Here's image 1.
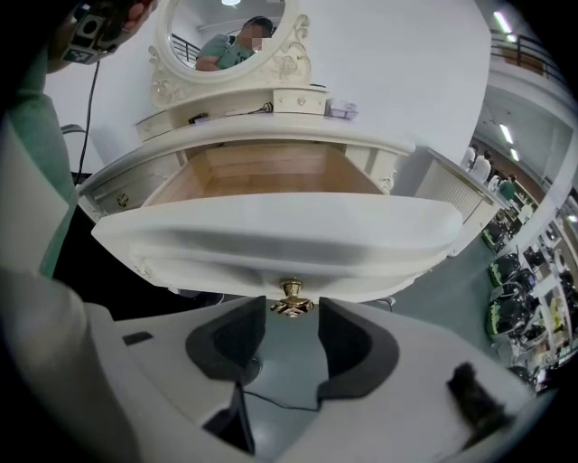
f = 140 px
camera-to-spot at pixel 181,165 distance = 22cm
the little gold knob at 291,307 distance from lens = 10cm
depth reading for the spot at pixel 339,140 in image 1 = 19cm
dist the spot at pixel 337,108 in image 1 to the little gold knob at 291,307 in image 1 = 55cm
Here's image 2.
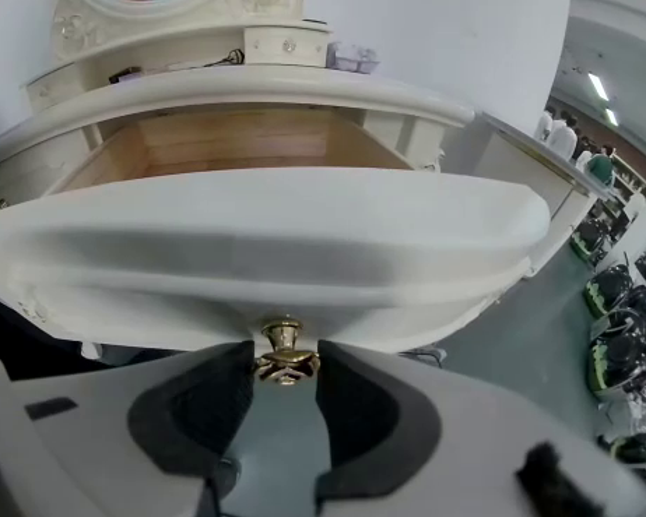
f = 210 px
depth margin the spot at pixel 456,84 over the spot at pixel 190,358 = 52cm
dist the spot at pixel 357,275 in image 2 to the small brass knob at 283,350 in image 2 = 5cm
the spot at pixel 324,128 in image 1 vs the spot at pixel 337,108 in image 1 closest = The spot at pixel 324,128 in image 1
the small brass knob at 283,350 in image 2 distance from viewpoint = 10cm
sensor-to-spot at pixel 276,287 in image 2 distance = 9cm
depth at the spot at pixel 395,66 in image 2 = 49cm
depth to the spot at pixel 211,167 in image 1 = 30cm
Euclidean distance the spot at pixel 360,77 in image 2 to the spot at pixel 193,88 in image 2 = 16cm
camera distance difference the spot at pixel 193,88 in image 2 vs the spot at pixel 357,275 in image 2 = 4cm
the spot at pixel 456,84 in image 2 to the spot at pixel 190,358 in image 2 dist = 101cm
